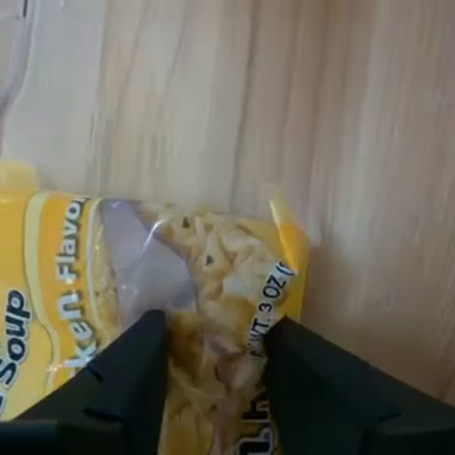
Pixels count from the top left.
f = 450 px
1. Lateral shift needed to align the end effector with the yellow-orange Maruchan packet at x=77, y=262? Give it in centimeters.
Probably 3.2cm left.
